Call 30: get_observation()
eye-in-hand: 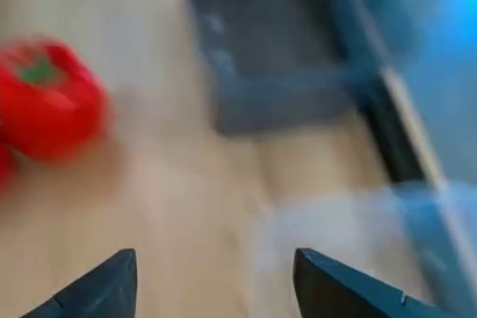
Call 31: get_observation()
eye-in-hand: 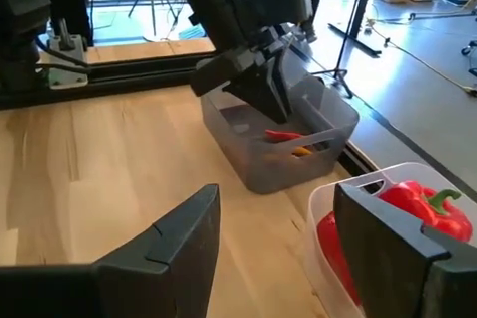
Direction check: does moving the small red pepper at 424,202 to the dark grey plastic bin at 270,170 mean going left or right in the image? left
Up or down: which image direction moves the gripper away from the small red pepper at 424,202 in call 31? up
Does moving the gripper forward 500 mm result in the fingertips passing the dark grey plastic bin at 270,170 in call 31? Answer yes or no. yes
